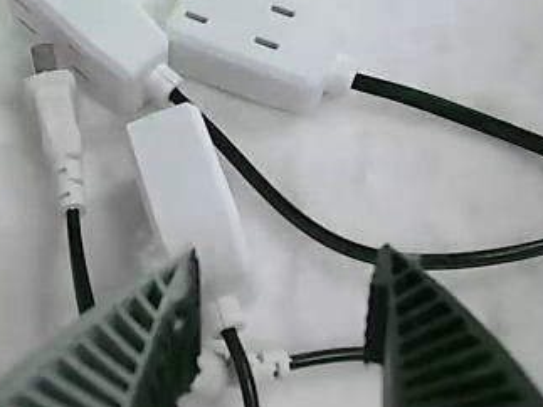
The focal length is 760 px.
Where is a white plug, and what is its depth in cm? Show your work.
Pixel: (247, 41)
Edge pixels: (173, 13), (352, 76)
Size in pixels = √((352 − 173)² + (76 − 13)²) = 190 px
Actual size ≈ 4.8 cm
Depth = focal length × actual size / size in pixels = 760 × 4.8 / 190 = 19.2 cm
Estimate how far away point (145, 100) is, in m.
0.196
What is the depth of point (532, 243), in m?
0.181
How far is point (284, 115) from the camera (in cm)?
19.9
